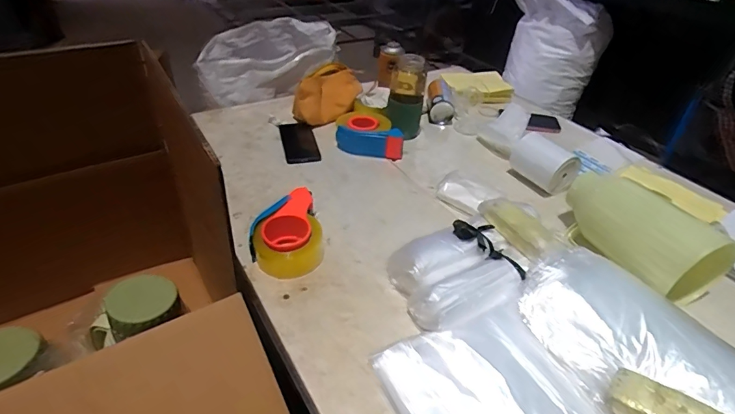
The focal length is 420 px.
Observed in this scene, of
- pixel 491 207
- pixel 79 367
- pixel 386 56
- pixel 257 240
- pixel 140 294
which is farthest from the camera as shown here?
pixel 386 56

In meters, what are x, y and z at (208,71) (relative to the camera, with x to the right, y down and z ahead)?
(-0.413, -0.350, 1.100)

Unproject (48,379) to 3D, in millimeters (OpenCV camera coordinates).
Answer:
(-371, 201, 492)

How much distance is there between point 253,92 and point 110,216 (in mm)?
504

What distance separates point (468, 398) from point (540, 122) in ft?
2.777

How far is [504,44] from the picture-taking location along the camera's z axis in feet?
7.947

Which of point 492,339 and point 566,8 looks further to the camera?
point 566,8

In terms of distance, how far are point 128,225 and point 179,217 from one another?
107 mm

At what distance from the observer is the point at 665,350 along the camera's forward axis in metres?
0.527

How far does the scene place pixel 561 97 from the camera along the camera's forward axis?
2.196 metres

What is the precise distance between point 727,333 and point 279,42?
1.291 meters

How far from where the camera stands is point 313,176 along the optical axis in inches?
36.43

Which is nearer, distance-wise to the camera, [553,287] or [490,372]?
[490,372]

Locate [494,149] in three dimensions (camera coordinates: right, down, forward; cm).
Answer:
(31.2, -14.1, 104.0)

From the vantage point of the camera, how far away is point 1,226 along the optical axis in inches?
32.43

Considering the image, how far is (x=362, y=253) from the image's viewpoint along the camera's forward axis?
73.4 centimetres

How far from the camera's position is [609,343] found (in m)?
0.534

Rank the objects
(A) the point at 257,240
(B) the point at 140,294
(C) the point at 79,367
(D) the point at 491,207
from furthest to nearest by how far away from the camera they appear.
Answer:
(D) the point at 491,207 > (A) the point at 257,240 > (B) the point at 140,294 > (C) the point at 79,367

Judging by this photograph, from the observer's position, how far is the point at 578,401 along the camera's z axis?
50.6 centimetres

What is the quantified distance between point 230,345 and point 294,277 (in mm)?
145

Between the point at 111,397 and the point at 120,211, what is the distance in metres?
0.507

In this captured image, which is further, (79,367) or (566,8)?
(566,8)

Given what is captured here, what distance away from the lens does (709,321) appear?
670 millimetres
